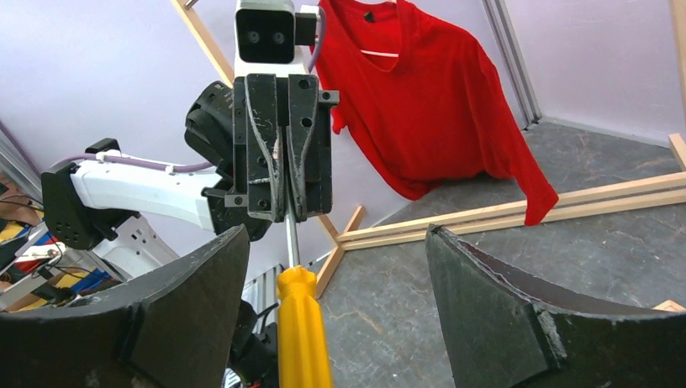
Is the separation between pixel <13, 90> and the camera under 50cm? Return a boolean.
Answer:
False
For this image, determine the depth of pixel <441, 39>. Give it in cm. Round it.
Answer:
42
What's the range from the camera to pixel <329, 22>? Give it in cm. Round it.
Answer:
59
